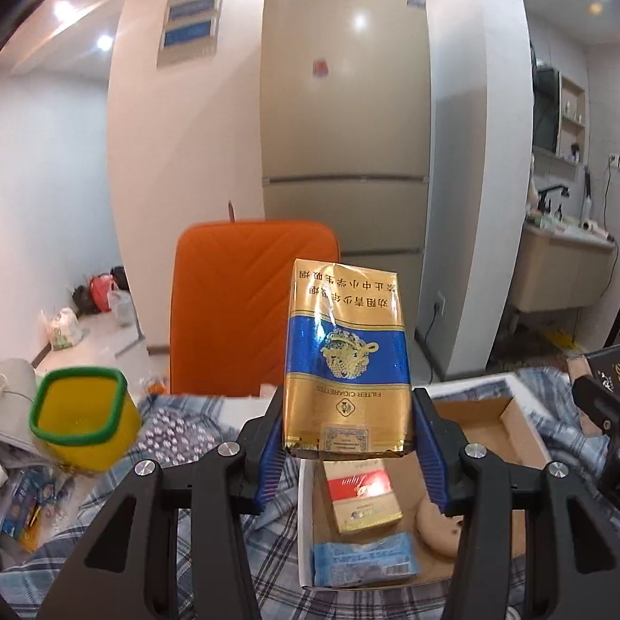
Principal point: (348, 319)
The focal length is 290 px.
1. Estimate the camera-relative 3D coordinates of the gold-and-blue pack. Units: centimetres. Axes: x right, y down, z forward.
[-0.1, 2.3, 10.5]
